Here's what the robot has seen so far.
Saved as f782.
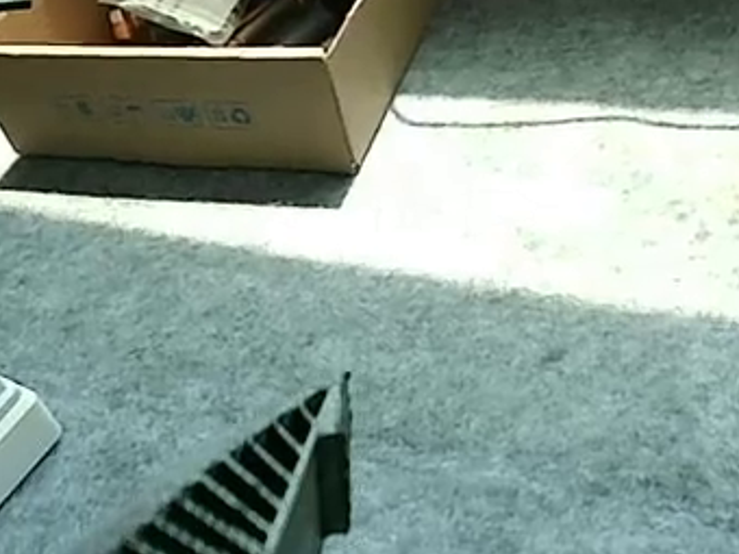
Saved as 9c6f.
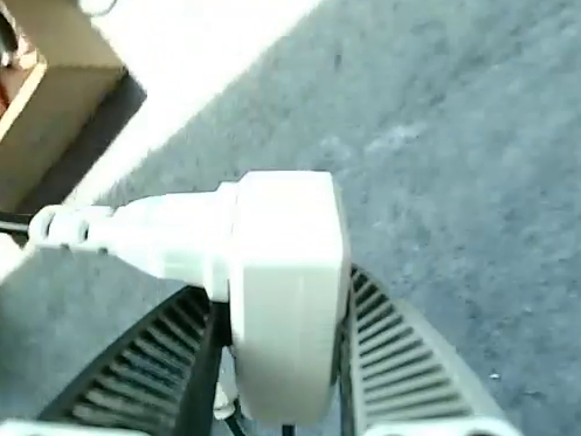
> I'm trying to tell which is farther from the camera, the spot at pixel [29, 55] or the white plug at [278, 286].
spot at pixel [29, 55]
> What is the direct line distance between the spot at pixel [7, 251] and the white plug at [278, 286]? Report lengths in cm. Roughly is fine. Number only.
29
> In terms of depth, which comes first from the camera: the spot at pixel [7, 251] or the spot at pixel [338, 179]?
spot at pixel [338, 179]
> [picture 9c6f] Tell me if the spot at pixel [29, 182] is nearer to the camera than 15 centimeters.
no
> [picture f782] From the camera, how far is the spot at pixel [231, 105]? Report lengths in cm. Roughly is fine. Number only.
34
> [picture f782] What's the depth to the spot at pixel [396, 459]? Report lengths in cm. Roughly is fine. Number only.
26
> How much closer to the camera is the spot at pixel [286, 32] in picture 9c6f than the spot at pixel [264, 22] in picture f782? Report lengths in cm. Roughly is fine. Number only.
18
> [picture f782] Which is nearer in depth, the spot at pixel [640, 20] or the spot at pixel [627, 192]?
spot at pixel [627, 192]
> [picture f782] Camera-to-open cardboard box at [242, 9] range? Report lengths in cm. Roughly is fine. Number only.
40
